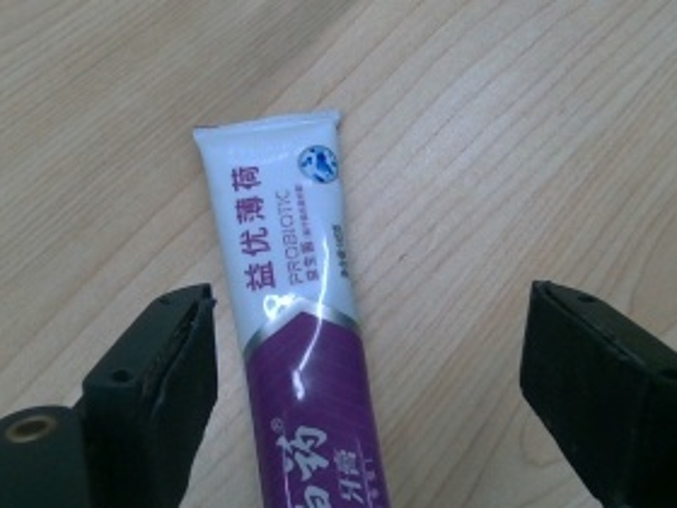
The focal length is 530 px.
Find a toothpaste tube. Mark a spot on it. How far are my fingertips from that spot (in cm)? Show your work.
Where the fingertips would meet: pixel (364, 320), depth ≈ 11.2 cm
Toothpaste tube: pixel (269, 156), depth ≈ 15.5 cm
Forward = object depth - fingertip depth = 15.5 - 11.2 = 4.3 cm
Right of the fingertips ≈ -2.4 cm
Down from the fingertips ≈ -4.6 cm
Distance = √(forward² + right² + down²) = √(4.3² + (-2.4)² + (-4.6)²) = 6.7 cm
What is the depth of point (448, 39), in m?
0.172
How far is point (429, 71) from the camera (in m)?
0.170
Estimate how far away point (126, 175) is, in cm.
17.0
